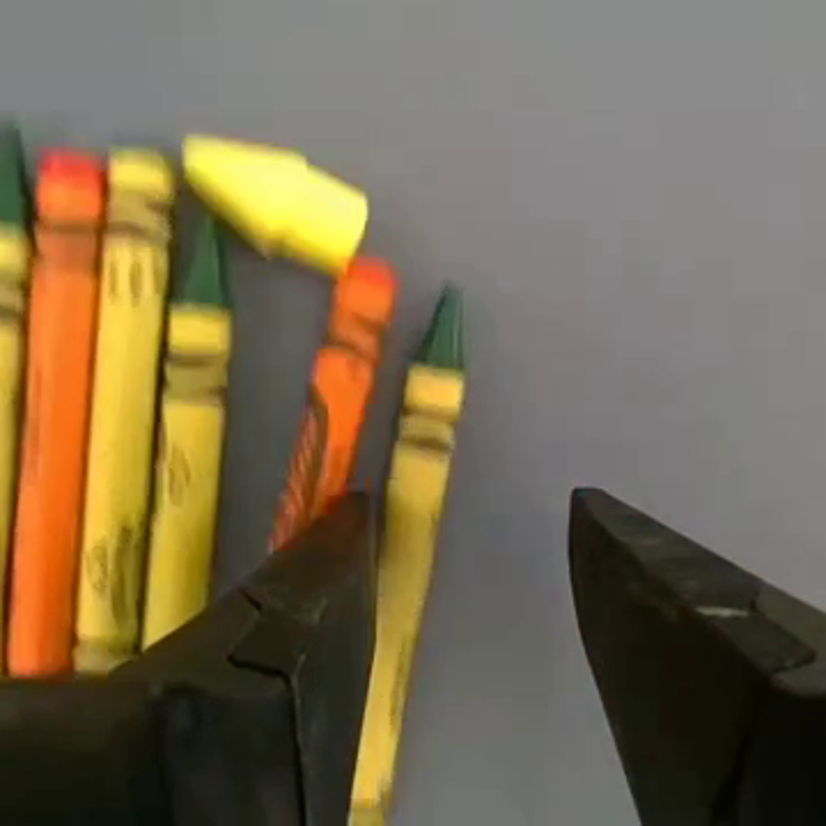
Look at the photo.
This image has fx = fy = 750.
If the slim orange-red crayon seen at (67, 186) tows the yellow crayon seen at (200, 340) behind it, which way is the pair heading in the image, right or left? left
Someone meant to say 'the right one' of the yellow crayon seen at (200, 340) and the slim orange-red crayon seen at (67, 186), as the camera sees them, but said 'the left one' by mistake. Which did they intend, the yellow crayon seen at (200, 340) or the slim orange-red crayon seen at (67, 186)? the yellow crayon
